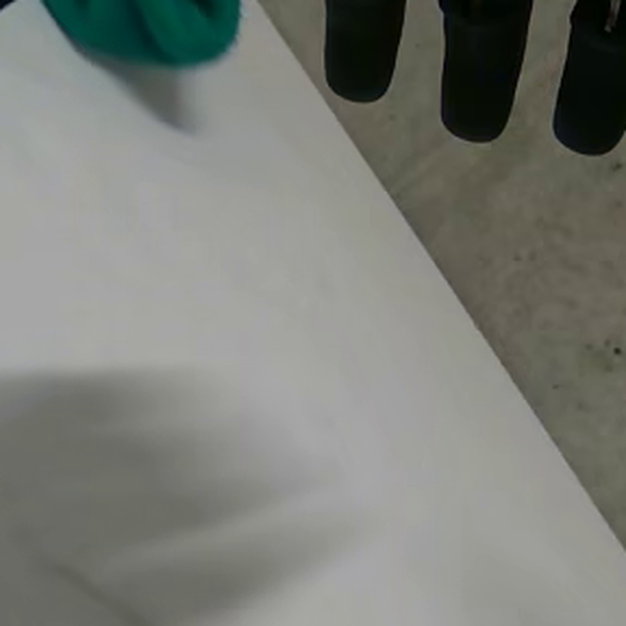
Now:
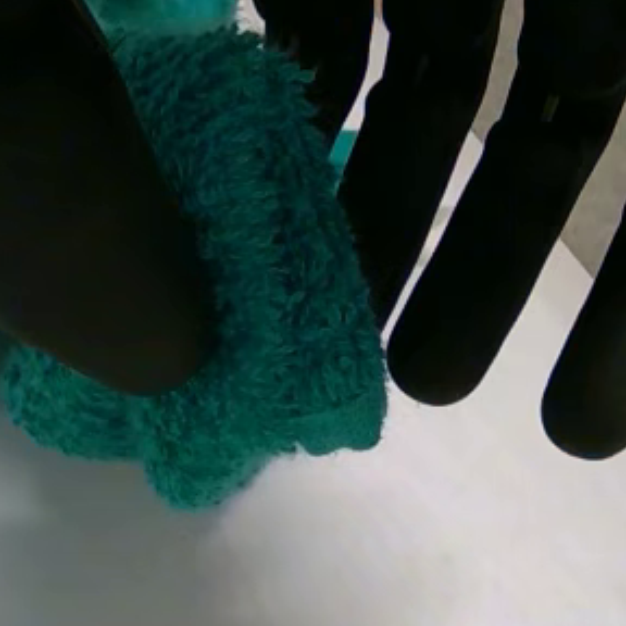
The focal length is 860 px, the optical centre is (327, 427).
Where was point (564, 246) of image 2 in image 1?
[332, 117]
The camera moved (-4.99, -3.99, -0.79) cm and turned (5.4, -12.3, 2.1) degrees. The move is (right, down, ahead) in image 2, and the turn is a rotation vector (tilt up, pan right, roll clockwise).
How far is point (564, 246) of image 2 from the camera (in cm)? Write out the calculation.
In image 1: (332, 117)
Lens distortion: small
Corrected for the turn = (332, 117) rotated by (-5.4, 12.3, -2.1) degrees = (507, 197)
Parallax in x = 507 - 564 = -57 px
Pixels from centre = 507 - 327 = 180 px
Depth = (focal length * move right - pixels from centre * move ahead) / parallax = (860 * (-4.99) - 180 * (-0.79)) / (-57) = (-4291.4 - (-142.2)) / (-57) = -4149.2 / (-57) = 72.8 cm
